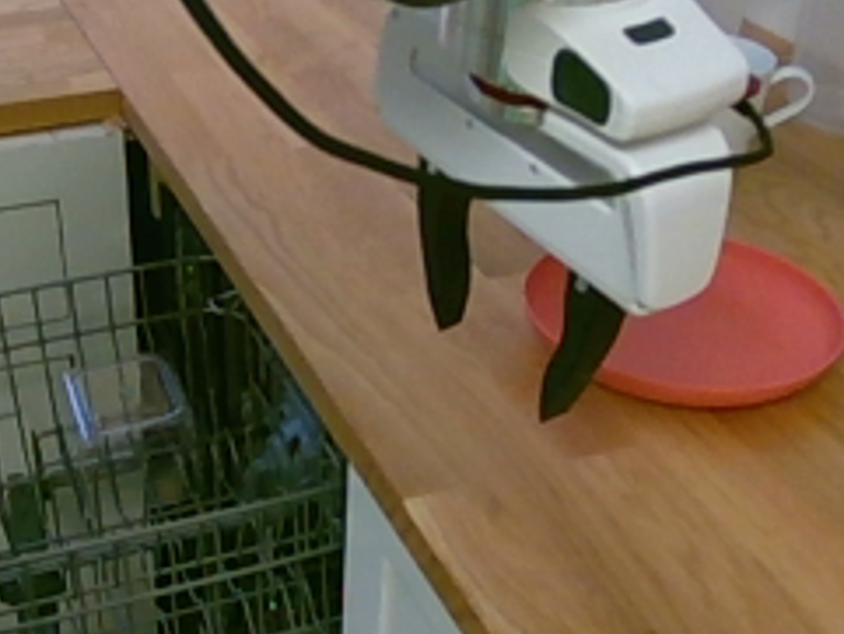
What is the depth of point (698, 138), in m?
0.524
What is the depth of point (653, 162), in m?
0.513
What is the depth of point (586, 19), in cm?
51.9
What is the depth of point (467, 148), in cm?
61.7
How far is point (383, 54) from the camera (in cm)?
65.1
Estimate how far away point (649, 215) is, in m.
0.522
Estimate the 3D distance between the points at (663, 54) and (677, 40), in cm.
1.2
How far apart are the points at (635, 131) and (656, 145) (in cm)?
1.8
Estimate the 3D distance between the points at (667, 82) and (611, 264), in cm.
8.3
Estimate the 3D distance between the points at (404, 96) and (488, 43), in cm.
10.9
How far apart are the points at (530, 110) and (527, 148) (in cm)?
2.3
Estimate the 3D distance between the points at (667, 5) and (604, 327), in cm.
14.7
